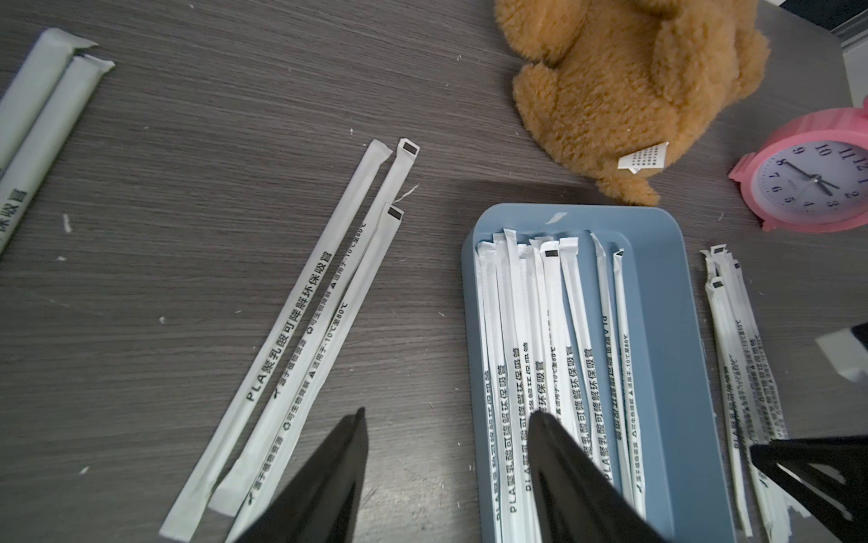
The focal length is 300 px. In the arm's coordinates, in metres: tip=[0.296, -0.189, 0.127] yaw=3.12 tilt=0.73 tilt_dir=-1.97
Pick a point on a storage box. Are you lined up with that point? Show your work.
Storage box: at (685, 485)
Going straight down, the gripper lands at: (386, 379)
Offset right in the image ≈ 0.225 m
Offset up in the image ≈ -0.080 m
Image right, in the arm's axes = (cos(yaw), sin(yaw)) = (cos(3.12), sin(3.12)) = (-1.000, 0.022)
Image up, in the arm's axes = (-sin(yaw), cos(yaw)) = (-0.022, -1.000)
Move = offset right × image right + offset up × image up = 0.225 × (-1.000, 0.022) + (-0.080) × (-0.022, -1.000) = (-0.223, 0.085) m
Goal = tip + move = (0.296, -0.189) + (-0.223, 0.085) = (0.073, -0.104) m
Length of the move = √((-0.223)² + 0.085²) = 0.239 m
Lined up (within 0.02 m)? 0.239 ≥ 0.02, so no
